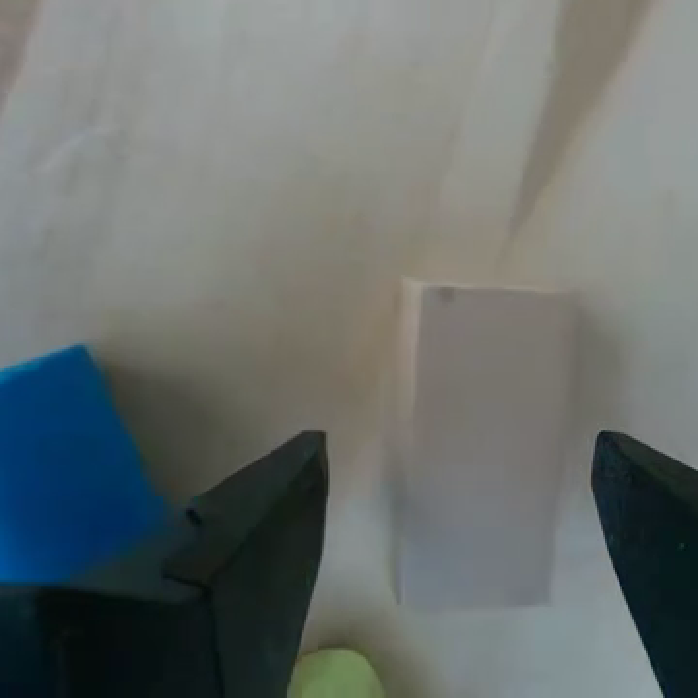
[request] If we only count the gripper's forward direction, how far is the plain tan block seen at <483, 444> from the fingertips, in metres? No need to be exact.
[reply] 0.01
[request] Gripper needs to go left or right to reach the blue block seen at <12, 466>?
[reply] left
